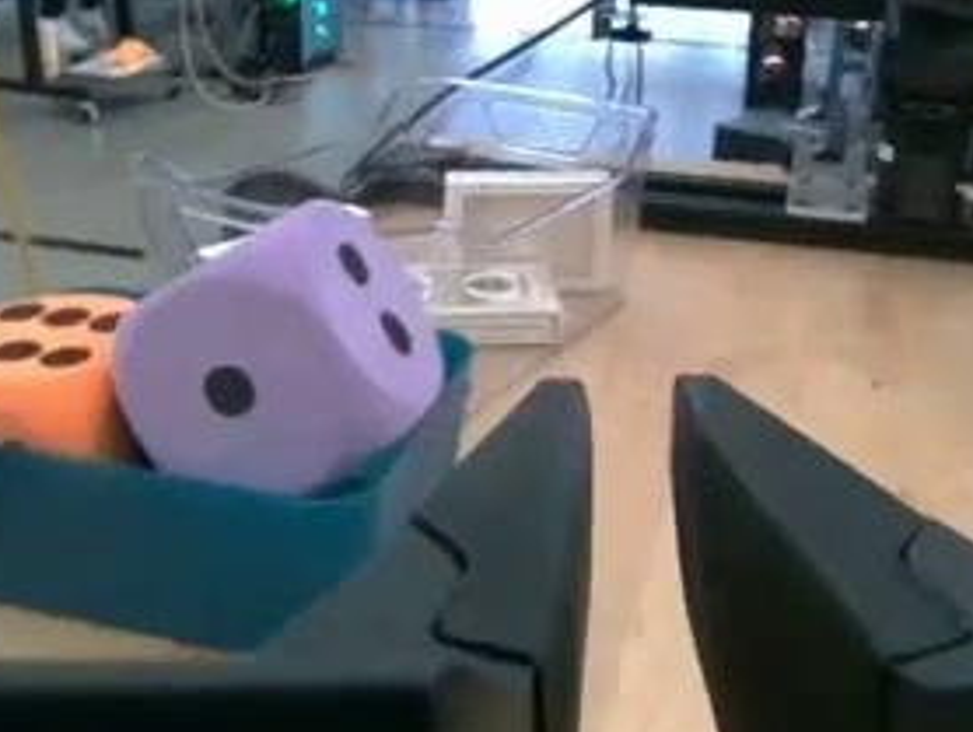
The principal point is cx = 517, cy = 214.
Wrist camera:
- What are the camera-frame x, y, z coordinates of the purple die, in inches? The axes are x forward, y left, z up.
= (13.6, 2.9, -1.8)
